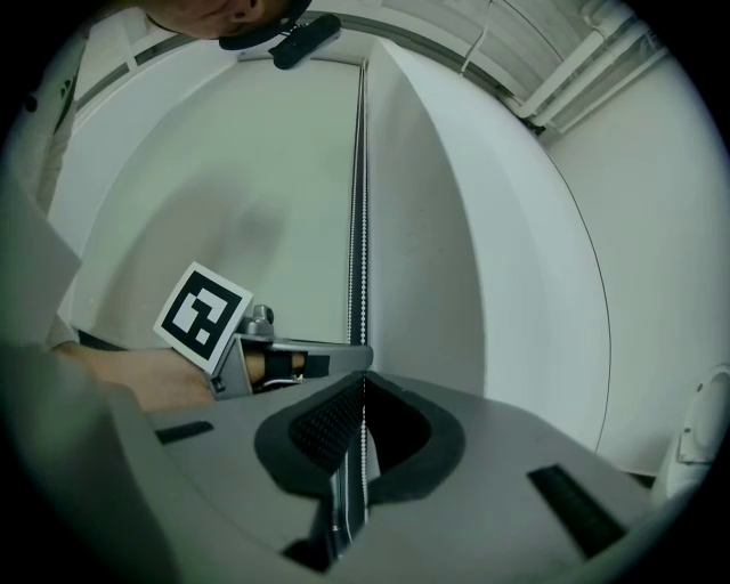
1. depth from camera for the surface at (389, 252)
0.223m.
2. depth from camera for the surface at (443, 200)
0.114m.
3. depth from camera for the surface at (483, 326)
0.080m.
4. depth from camera for the surface at (501, 292)
0.086m.
5. depth from camera for the surface at (366, 169)
0.360m.
6. depth from camera for the surface at (419, 342)
0.146m.
